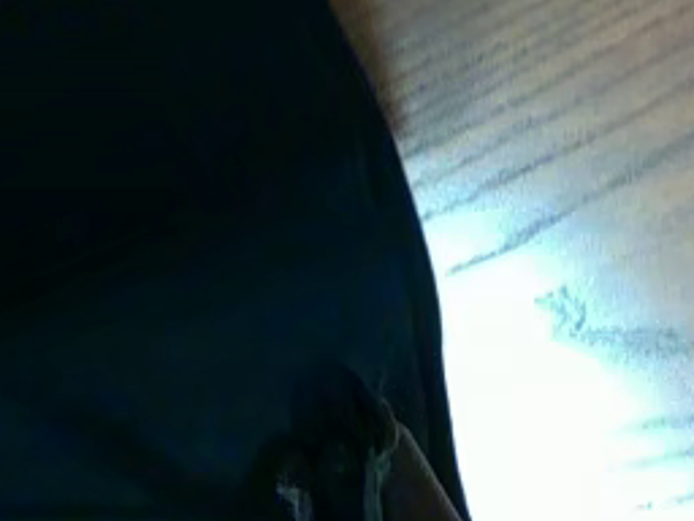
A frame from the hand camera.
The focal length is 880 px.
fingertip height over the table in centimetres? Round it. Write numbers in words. thirteen centimetres
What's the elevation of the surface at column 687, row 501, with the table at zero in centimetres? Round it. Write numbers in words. zero centimetres
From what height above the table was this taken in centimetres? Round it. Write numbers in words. twenty-one centimetres
